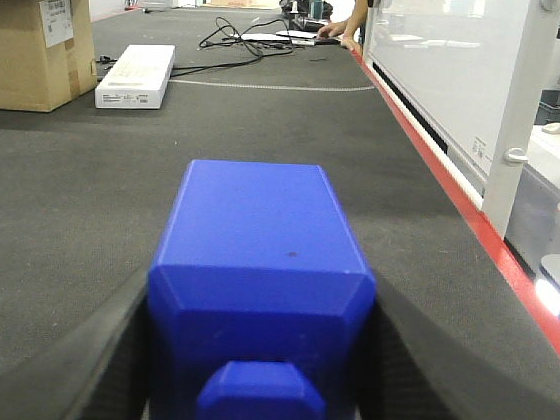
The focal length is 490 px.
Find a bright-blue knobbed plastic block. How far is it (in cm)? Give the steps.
Location: (261, 276)
Opposite edges: (148, 298), (373, 298)
Apparent size = 373 - 148 = 225 px
True size ≈ 4.4 cm
Distance from the camera = focal length * true size / apparent size = 490 * 4.4 / 225 = 9.6 cm
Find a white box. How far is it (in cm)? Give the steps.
Location: (134, 85)
Opposite edges: (105, 77), (169, 77)
Apparent size = 169 - 105 = 64 px
True size ≈ 15.1 cm
Distance from the camera = focal length * true size / apparent size = 490 * 15.1 / 64 = 115.6 cm
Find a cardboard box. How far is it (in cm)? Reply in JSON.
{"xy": [16, 48], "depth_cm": 99.5}
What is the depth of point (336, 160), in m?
0.87
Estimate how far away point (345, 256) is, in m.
0.10
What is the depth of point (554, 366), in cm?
43.3
